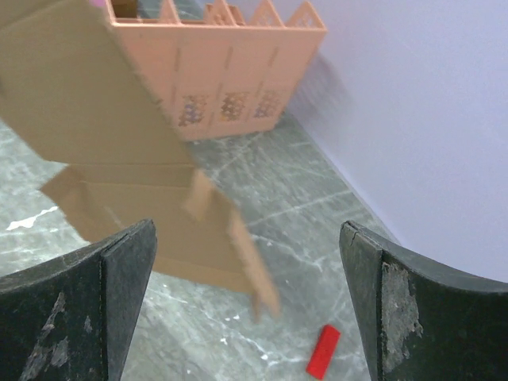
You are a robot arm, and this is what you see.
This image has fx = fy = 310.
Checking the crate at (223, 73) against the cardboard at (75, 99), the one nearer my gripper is the cardboard.
